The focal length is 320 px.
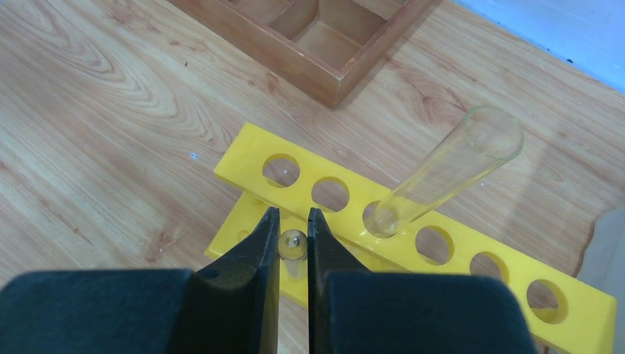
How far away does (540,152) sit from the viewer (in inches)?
12.21

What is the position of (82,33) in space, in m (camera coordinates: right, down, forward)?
(-0.236, -0.147, 0.326)

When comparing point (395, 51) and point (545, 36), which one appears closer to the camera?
point (395, 51)

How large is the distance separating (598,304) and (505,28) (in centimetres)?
35.8

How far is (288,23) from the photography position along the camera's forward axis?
1.036 ft

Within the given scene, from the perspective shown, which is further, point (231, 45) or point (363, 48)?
point (231, 45)

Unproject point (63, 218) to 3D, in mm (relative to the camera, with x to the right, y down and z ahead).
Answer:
(-198, 35, 253)

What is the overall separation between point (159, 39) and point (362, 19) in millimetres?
212

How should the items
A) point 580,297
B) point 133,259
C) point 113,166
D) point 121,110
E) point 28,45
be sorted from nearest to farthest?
point 580,297
point 133,259
point 113,166
point 121,110
point 28,45

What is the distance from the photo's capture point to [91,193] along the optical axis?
0.26 metres

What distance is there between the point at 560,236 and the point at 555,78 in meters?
0.18

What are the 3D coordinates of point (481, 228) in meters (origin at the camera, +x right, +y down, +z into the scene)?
(0.150, 0.047, 0.275)

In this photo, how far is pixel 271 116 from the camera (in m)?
0.30

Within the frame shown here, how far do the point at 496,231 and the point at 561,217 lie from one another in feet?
0.22

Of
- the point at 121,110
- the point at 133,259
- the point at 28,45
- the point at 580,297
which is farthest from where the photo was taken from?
the point at 28,45

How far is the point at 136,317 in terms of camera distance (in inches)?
1.21

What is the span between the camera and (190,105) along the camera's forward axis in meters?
0.30

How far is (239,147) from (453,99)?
0.24m

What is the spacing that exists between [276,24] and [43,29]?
0.24 m

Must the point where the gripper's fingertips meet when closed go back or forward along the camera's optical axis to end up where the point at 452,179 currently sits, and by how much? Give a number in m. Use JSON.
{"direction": "back", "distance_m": 0.044}

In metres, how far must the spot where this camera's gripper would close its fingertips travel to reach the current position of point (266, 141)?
0.06

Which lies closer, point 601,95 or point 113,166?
point 113,166

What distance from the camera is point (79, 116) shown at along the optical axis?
28.9 cm

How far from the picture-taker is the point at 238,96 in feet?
1.02

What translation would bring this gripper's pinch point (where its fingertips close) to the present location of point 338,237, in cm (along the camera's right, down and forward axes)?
(2.2, 1.5, 2.8)

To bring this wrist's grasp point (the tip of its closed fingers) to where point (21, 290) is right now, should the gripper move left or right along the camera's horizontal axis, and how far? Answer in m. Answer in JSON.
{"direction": "left", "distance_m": 0.024}

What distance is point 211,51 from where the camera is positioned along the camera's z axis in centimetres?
32.9
